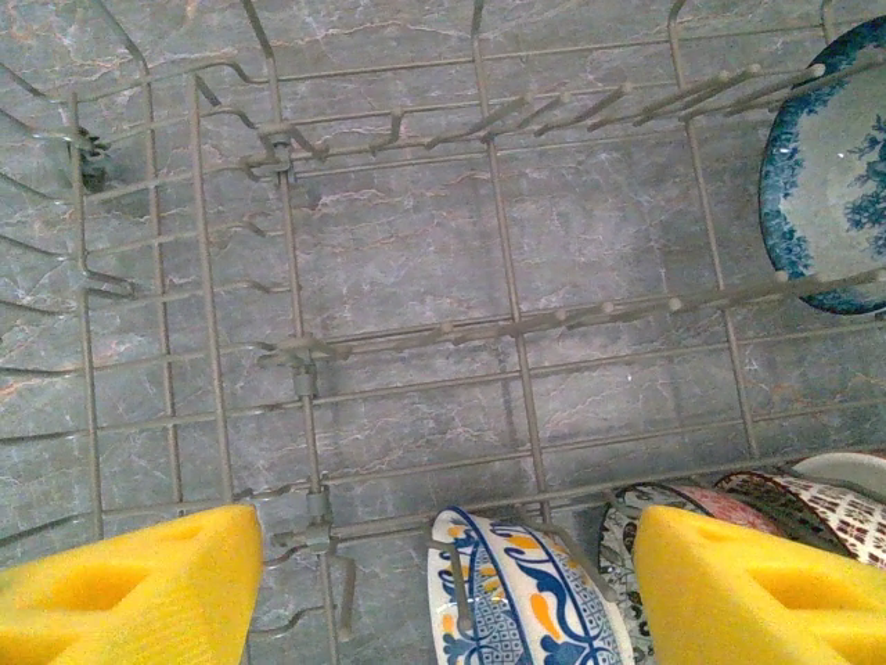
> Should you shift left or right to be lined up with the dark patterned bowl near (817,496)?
Right
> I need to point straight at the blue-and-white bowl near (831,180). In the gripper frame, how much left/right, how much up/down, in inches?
7.5 in right, then 0.9 in up
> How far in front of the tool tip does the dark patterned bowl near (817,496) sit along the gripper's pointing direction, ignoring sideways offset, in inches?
3.2 in
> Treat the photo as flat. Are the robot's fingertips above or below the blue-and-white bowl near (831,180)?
Below
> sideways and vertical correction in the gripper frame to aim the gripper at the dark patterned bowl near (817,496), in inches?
5.3 in right, then 2.7 in down
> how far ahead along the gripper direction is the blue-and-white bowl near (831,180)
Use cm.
20.3 cm
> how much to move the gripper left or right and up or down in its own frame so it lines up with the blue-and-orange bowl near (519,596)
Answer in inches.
0.9 in right, then 3.3 in down
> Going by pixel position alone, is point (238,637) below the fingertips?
Yes
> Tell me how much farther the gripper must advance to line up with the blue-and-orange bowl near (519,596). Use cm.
5.2 cm
